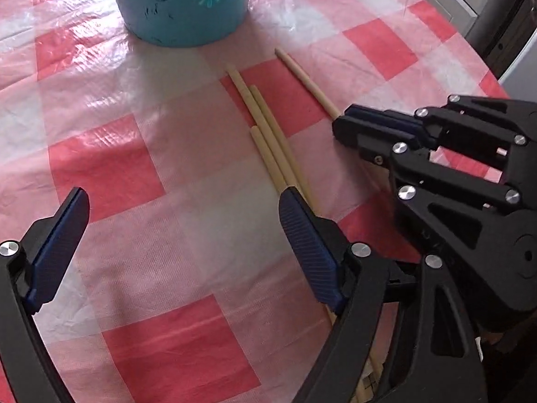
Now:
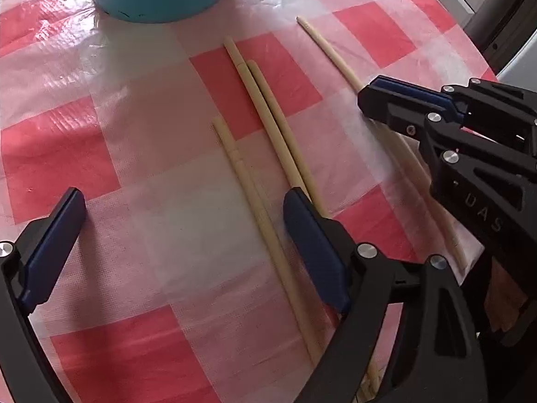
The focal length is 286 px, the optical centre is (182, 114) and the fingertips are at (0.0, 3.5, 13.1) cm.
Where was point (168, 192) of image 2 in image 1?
[208, 196]
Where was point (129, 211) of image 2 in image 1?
[173, 214]
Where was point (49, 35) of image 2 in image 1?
[87, 59]
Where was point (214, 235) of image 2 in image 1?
[248, 231]
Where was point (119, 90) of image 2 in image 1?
[159, 109]
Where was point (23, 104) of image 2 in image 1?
[68, 123]
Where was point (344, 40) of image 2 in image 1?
[353, 57]
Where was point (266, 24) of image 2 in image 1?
[283, 46]
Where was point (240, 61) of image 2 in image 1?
[261, 81]
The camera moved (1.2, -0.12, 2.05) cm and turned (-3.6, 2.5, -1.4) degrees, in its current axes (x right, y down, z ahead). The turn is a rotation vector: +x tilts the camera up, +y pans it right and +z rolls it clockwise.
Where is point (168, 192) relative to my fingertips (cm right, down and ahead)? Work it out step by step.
Match in image 1: (208, 196)
Lens distortion: small
Corrected for the turn = (208, 196) rotated by (3.6, -2.5, 1.4) degrees = (193, 177)
Shift in x = 193 - 168 = 25 px
Pixels from centre = 193 - 182 = 11 px
Depth = (focal length × move right - pixels from centre × move ahead) / shift = (286 × 1.2 - 11 × 2.05) / 25 = (343.2 - 22.55) / 25 = 320.65 / 25 = 12.8 cm
Right of the camera = (x - centre x) × depth / focal length = (168 - 182) × 12.8 / 286 = -0.6 cm
Down from the camera = (y - centre y) × depth / focal length = (192 - 114) × 12.8 / 286 = 3.5 cm
From the fingertips = (right, down, depth) - fingertips = (-0.6, 3.5, 12.8) - (0.0, 3.5, 13.1) = (-0.6, 0.0, -0.3) cm
Between the fingers? yes
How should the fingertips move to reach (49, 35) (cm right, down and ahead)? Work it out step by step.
Match in image 1: (87, 59)
Lens distortion: too large to triangulate
Estimated depth ≈ 16.9 cm
Right of the camera ≈ -8.7 cm
Down from the camera ≈ -5.2 cm
From the fingertips = (right, down, depth) - fingertips = (-8.7, -5.2, 16.9) - (0.0, 3.5, 13.1) = (-8.7, -8.7, 3.8) cm
Between the fingers? no
